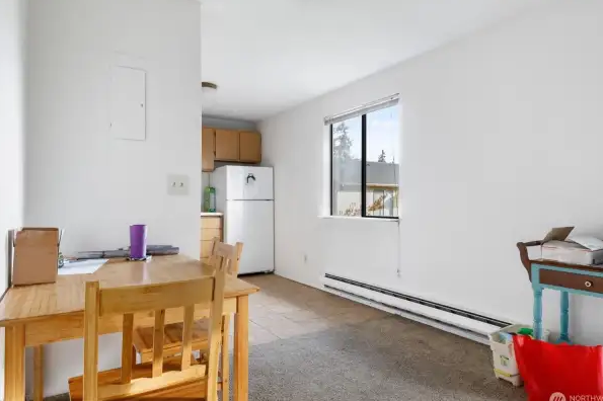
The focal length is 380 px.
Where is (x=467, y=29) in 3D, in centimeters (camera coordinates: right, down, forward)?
(127, -131, 291)

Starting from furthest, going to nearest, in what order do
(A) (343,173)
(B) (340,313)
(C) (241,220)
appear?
1. (C) (241,220)
2. (A) (343,173)
3. (B) (340,313)

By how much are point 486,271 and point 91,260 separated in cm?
268

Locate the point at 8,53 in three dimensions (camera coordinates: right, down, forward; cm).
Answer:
(-122, -61, 160)

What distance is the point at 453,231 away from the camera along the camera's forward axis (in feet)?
10.3

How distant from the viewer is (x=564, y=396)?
6.33 ft

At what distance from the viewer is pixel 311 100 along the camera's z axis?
4900 millimetres

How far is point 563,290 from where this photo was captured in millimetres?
2096

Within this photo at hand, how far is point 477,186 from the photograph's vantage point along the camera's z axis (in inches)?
116

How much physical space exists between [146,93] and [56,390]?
1.78 meters

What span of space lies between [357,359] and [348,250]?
5.85ft

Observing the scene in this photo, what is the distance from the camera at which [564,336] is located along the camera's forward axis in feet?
7.80

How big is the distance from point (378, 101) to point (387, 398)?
110 inches

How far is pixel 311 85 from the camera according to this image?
432 cm

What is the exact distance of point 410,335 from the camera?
307 centimetres

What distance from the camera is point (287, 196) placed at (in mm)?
5432

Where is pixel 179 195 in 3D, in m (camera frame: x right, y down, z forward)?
(-0.80, -0.03, 2.50)

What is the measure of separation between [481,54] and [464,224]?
133 cm

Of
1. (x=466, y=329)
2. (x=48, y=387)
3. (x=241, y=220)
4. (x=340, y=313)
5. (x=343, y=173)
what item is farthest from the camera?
(x=241, y=220)

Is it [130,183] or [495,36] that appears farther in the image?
[495,36]

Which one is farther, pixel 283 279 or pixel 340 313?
pixel 283 279

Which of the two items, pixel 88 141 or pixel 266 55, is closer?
pixel 88 141

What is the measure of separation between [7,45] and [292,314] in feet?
9.71
